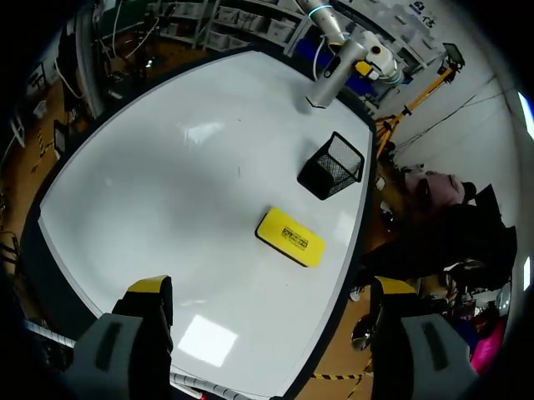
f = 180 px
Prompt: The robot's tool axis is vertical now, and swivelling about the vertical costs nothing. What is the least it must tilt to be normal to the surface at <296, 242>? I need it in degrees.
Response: 6

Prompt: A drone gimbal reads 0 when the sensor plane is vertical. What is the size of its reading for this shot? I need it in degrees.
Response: 60

